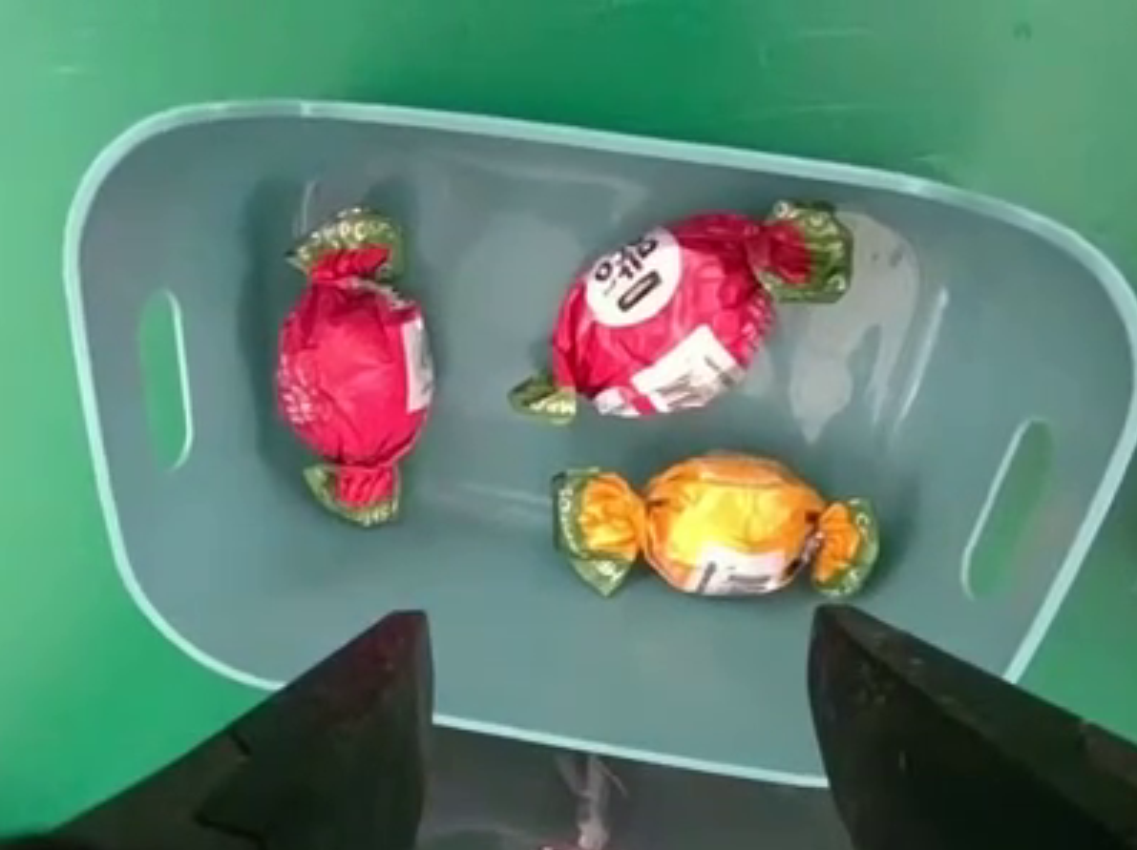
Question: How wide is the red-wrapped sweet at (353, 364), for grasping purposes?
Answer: approx. 2.9 centimetres

